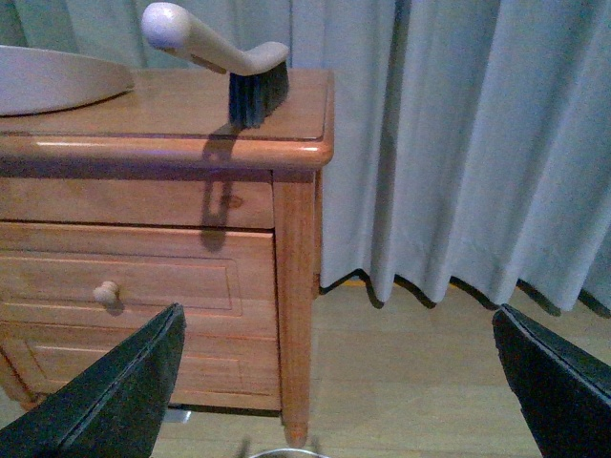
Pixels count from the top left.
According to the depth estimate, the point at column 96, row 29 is 26.0 inches from the camera.
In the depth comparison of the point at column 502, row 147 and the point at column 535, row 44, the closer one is the point at column 535, row 44.
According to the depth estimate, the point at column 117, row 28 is 26.0 inches from the camera.
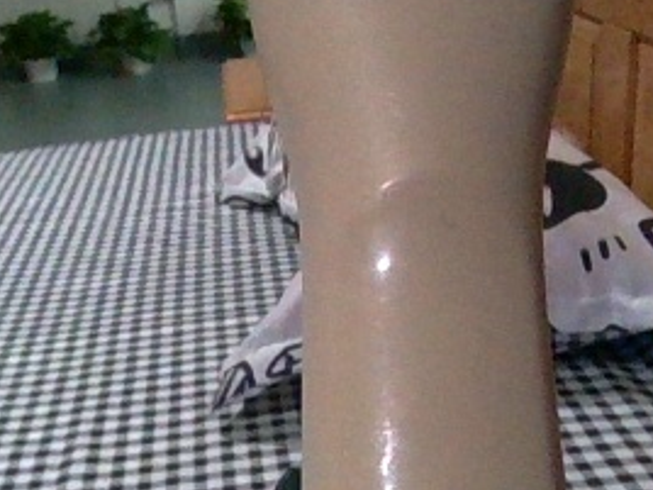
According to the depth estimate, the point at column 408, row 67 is 3.6 inches from the camera.
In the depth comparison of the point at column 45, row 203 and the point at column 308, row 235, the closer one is the point at column 308, row 235.
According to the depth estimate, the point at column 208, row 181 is 53.2 inches from the camera.
